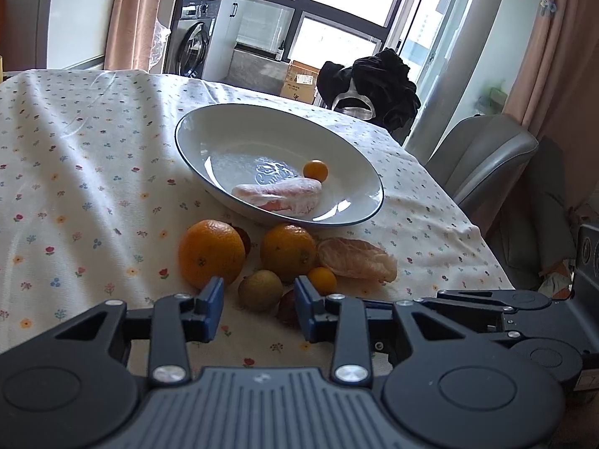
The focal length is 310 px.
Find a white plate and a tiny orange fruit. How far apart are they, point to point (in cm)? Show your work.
White plate: at (230, 144), depth ≈ 32.6 cm
Tiny orange fruit: at (314, 169), depth ≈ 31.2 cm
Offset in the image plane ≈ 9.1 cm
Depth offset = 32.6 - 31.2 = 1.4 cm
Straight-line distance = √(offset in the image plane² + depth offset²) = √(9.1² + 1.4²) = 9.2 cm
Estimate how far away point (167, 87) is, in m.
0.42
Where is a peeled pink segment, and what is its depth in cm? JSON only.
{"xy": [293, 197], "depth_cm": 25.8}
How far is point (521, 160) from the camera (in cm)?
72.7
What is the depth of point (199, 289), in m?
0.19
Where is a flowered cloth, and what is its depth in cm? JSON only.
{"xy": [65, 197], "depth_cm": 21.0}
